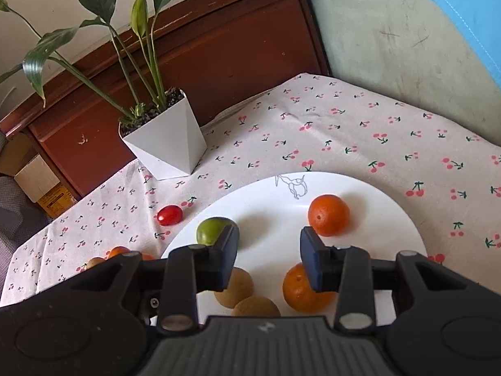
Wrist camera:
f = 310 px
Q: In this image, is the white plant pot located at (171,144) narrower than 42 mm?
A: no
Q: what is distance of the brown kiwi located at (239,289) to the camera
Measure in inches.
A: 7.3
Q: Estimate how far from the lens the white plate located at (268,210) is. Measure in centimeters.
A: 25.0
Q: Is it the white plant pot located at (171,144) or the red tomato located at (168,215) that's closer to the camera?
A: red tomato
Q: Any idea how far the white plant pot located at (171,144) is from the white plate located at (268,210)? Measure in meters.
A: 0.150
